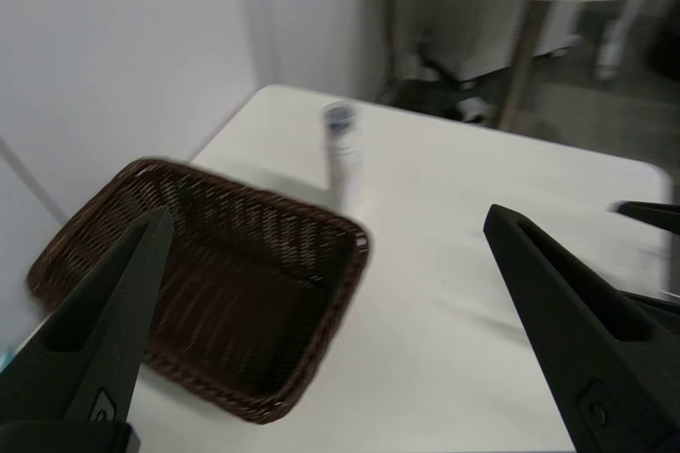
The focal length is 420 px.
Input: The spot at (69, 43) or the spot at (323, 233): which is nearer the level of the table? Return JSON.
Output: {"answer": "spot at (323, 233)"}
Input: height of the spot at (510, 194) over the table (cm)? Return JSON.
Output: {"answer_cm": 0.0}
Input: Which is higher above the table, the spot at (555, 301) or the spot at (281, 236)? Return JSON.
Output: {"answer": "spot at (555, 301)"}
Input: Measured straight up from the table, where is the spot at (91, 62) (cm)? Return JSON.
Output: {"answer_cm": 20.3}
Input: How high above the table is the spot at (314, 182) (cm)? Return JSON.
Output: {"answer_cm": 0.0}
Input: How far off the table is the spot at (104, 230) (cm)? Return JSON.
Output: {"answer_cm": 7.4}
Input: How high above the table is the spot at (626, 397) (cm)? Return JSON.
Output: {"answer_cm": 32.6}
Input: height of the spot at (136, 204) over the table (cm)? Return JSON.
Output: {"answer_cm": 6.7}
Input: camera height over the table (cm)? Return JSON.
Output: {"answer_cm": 40.3}
